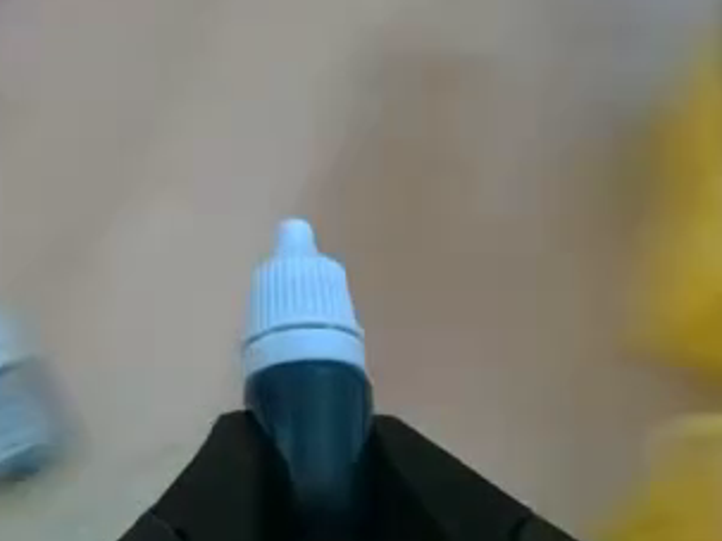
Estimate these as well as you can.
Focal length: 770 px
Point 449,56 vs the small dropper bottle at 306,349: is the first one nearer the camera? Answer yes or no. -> No.
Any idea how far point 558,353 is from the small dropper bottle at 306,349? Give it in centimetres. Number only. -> 16
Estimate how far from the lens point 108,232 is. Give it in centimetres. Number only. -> 21
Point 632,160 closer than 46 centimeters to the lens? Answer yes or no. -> Yes.
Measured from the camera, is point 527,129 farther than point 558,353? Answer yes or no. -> Yes.
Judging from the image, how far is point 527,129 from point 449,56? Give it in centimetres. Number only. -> 4
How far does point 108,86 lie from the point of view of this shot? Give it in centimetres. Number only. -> 23
